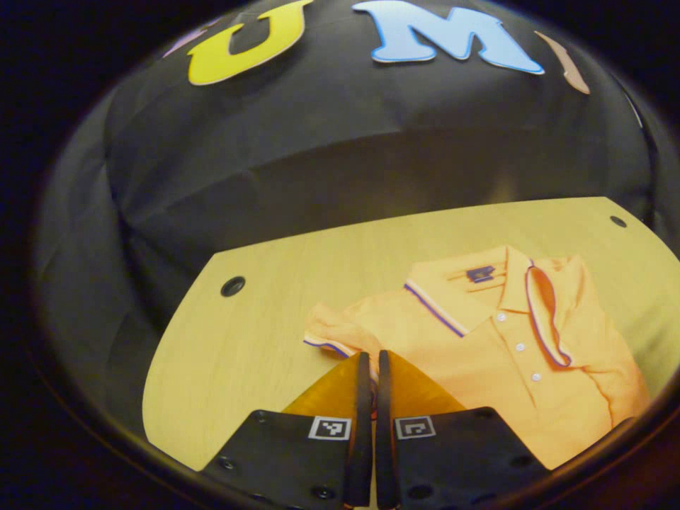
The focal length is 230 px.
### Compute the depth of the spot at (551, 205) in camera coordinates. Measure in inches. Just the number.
14.3

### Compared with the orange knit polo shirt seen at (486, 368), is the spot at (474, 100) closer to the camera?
no

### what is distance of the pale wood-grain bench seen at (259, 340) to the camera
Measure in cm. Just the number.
26.3

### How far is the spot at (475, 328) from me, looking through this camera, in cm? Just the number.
19.8

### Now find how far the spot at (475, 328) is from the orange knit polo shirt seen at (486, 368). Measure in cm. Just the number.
5.7

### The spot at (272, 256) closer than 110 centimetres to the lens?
yes

